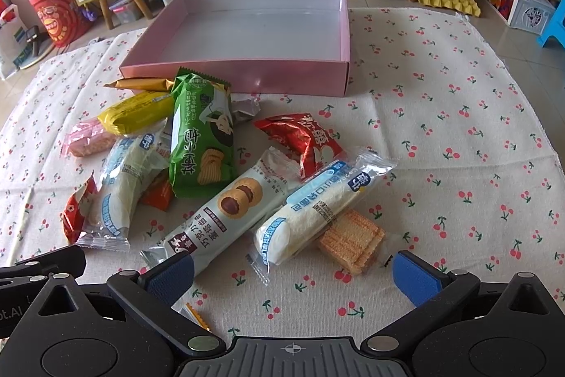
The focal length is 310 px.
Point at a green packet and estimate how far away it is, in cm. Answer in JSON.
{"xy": [203, 131], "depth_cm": 21.8}
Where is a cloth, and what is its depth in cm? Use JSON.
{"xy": [476, 196], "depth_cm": 23.0}
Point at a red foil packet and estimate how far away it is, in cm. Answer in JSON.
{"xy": [73, 216], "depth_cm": 18.1}
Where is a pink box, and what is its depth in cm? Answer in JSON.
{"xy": [280, 37], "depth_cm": 36.0}
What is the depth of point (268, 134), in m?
0.25
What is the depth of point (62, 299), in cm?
6.6
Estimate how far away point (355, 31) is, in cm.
36.1
